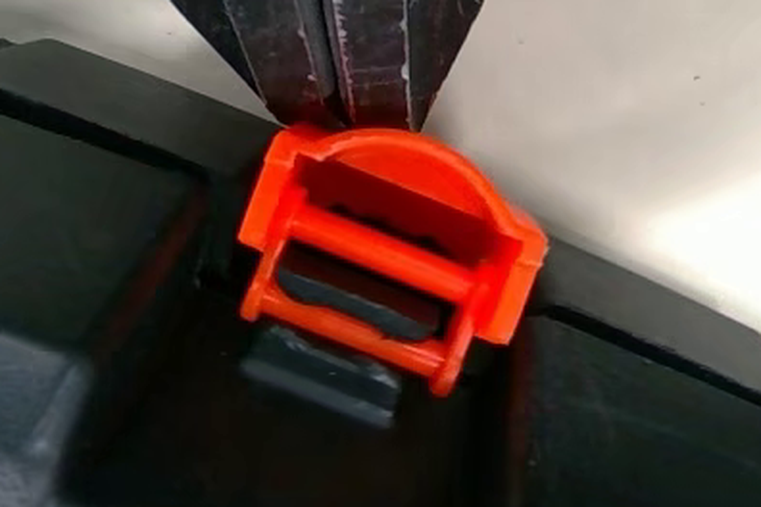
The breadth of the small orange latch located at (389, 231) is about 27 mm.
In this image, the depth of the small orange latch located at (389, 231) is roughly 78 mm.
